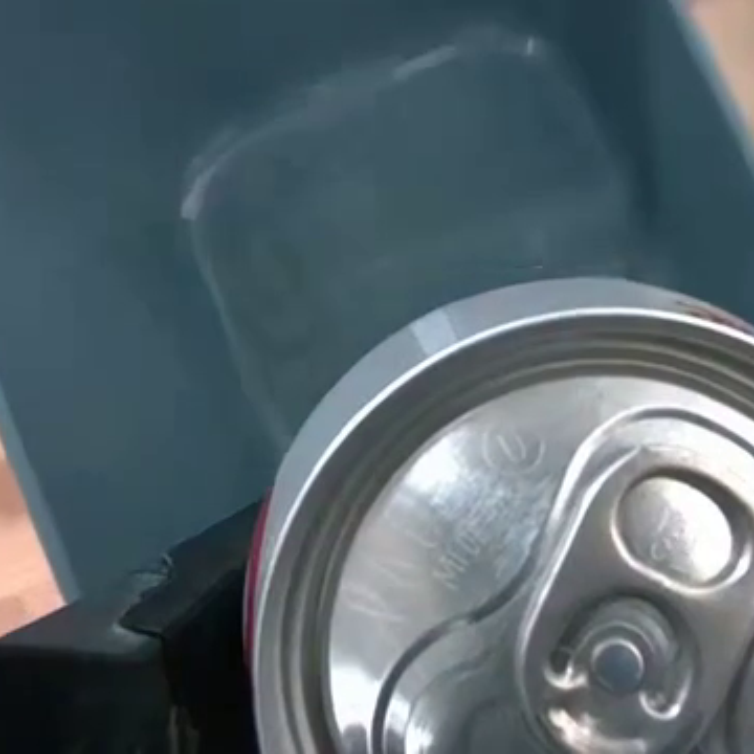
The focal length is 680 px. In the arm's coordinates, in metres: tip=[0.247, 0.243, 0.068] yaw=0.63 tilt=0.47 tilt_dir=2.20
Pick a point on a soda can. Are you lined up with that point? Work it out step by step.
Soda can: at (612, 547)
Going straight down, the gripper lands at: (543, 502)
Gap right in the picture ~ 0.002 m
Gap up in the picture ~ -0.002 m
Picture right, in the arm's axes = (cos(yaw), sin(yaw)) = (cos(0.63), sin(0.63)) = (0.808, 0.589)
Picture up, in the arm's axes = (-sin(yaw), cos(yaw)) = (-0.589, 0.808)
Move = gap right * picture right + gap up * picture up = 0.002 * (0.808, 0.589) + (-0.002) * (-0.589, 0.808) = (0.003, 0.000) m
New position = tip + move = (0.247, 0.243) + (0.003, 0.000) = (0.250, 0.243) m
Length of the move = sqrt(0.003**2 + 0.000**2) = 0.003 m
Lined up (within 0.02 m)? 0.003 < 0.02, so yes
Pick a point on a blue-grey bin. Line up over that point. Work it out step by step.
Blue-grey bin: at (59, 315)
Going straight down, the gripper lands at: (543, 502)
Gap right in the picture ~ -0.086 m
Gap up in the picture ~ 0.033 m
Picture right, in the arm's axes = (cos(yaw), sin(yaw)) = (cos(0.63), sin(0.63)) = (0.808, 0.589)
Picture up, in the arm's axes = (-sin(yaw), cos(yaw)) = (-0.589, 0.808)
Move = gap right * picture right + gap up * picture up = -0.086 * (0.808, 0.589) + 0.033 * (-0.589, 0.808) = (-0.089, -0.024) m
New position = tip + move = (0.247, 0.243) + (-0.089, -0.024) = (0.158, 0.219) m
Length of the move = sqrt((-0.089)**2 + (-0.024)**2) = 0.092 m
Lined up already (within 0.02 m)? 0.092 >= 0.02, so no
